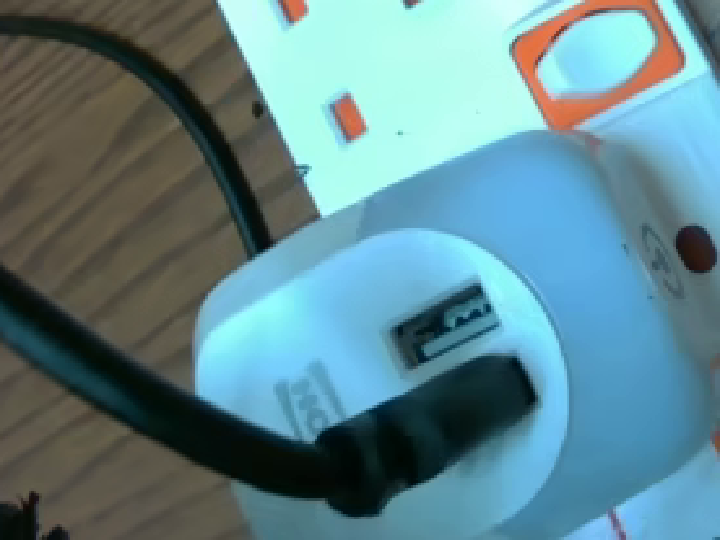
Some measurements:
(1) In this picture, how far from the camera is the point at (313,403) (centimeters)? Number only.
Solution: 10.7
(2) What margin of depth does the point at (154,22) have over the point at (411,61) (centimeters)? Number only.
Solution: 5.8
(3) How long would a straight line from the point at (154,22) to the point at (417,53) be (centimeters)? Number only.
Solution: 8.2
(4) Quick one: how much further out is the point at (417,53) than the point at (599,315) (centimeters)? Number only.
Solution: 4.1
